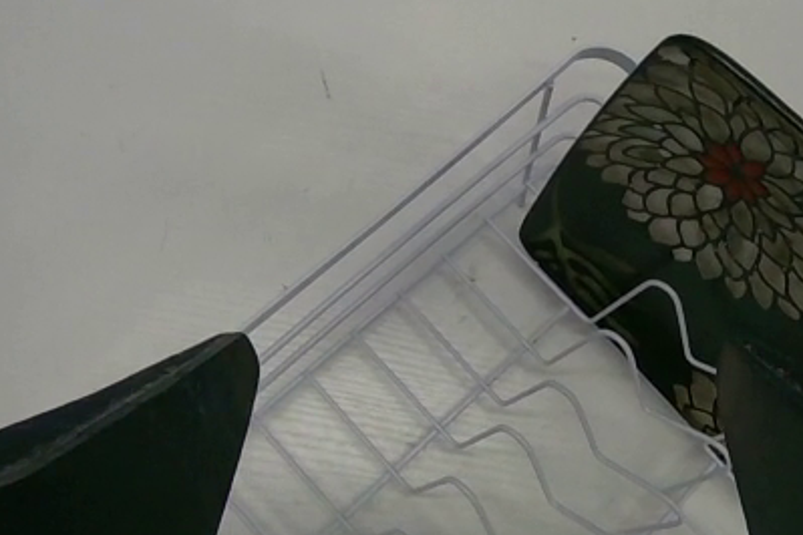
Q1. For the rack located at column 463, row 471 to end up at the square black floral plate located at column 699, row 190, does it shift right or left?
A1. right

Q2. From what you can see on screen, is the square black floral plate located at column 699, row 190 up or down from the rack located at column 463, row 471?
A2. up

